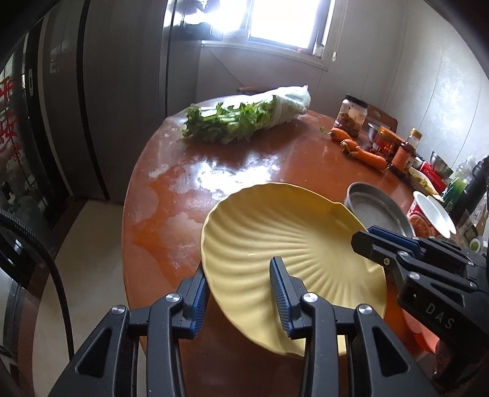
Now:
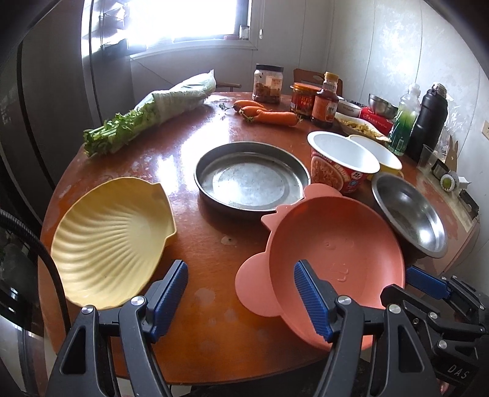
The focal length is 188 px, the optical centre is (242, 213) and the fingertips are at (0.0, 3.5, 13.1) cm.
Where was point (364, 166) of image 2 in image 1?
[443, 230]
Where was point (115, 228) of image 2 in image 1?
[289, 240]
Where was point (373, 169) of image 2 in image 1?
[447, 234]
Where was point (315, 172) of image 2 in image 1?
[412, 227]
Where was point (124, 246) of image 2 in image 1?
[312, 267]
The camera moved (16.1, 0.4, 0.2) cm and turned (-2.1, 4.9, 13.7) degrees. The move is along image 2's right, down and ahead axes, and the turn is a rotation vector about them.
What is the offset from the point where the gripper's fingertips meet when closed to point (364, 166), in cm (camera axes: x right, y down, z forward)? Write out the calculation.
In image 1: (443, 230)
Lens distortion: too large to triangulate
Depth: about 22.6 cm
Right of the camera: about 17.7 cm
Down from the camera: about -6.9 cm
Offset = (right, down, depth) - fingertips = (17.7, -6.9, 22.6) - (0.0, 3.5, 13.1) = (17.7, -10.4, 9.5) cm
If I closed now, would that point be between the fingertips? no
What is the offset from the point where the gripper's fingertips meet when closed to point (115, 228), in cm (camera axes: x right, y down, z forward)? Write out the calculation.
In image 1: (289, 240)
Lens distortion: too large to triangulate
Depth: about 16.3 cm
Right of the camera: about -13.3 cm
Down from the camera: about 1.6 cm
Offset = (right, down, depth) - fingertips = (-13.3, 1.6, 16.3) - (0.0, 3.5, 13.1) = (-13.3, -1.9, 3.2) cm
If I closed now, would that point be between the fingertips? no
